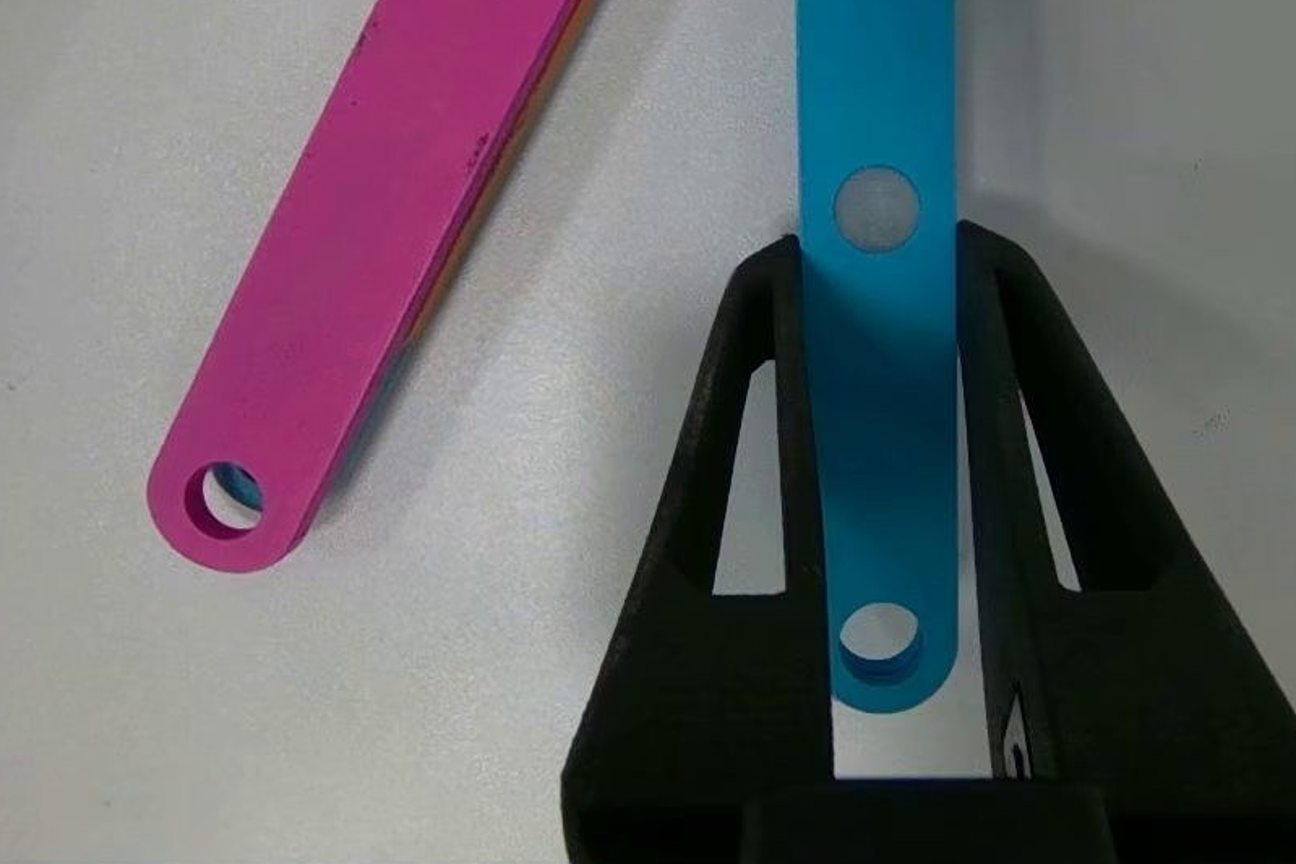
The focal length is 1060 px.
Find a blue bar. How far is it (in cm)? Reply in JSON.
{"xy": [875, 42], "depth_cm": 12.0}
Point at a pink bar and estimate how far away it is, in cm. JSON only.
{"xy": [433, 141], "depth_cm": 12.1}
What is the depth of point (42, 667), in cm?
14.0
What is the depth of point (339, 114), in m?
0.121
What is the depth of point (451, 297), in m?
0.135
